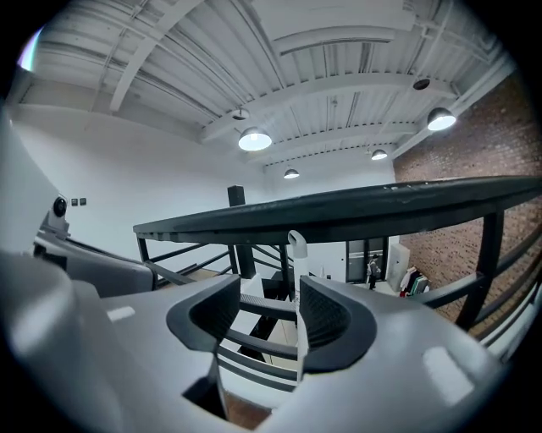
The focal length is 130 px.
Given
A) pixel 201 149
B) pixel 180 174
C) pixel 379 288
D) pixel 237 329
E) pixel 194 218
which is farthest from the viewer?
pixel 379 288

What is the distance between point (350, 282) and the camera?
4796 mm

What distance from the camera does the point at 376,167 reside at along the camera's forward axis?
158.15 inches

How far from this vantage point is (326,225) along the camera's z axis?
17.1cm

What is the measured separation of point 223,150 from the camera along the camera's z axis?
10.280 ft

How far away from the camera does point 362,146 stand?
4.09 m

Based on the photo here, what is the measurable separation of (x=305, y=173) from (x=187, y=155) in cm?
428.5

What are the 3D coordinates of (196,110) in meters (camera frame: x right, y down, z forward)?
(-1.372, -1.932, 1.805)

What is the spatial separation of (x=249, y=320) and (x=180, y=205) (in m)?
2.11

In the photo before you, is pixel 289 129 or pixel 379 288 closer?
pixel 289 129

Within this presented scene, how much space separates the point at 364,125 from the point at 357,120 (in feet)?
1.28

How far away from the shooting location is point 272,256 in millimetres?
2351

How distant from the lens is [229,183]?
3320 mm

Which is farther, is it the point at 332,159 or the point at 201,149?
the point at 332,159

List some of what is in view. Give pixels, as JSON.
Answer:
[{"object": "handle", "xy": [297, 254]}]

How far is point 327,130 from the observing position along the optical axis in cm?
308.3

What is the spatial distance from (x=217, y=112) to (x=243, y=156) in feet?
6.48

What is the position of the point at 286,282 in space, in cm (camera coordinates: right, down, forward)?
(41.4, 167.9, 284.3)
